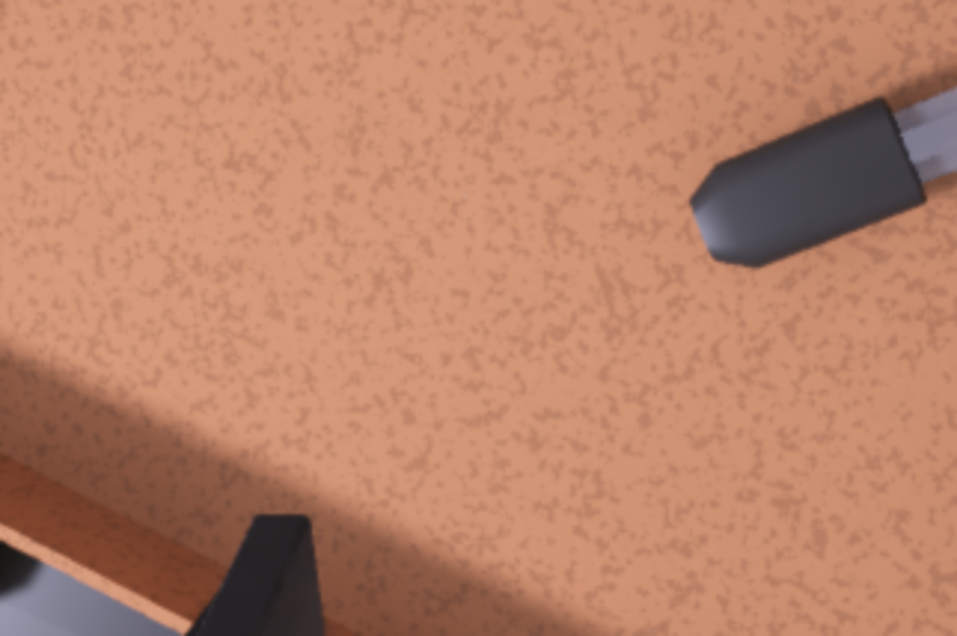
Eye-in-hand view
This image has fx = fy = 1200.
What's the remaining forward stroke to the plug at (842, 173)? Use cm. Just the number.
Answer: 8.6
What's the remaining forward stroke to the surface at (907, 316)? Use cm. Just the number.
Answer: 8.7
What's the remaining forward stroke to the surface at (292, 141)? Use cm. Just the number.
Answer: 12.0
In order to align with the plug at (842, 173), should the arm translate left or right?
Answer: right
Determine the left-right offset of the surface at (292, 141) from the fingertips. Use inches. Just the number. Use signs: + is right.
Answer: -3.0
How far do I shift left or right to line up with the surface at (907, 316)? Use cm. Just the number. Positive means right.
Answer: 3.2
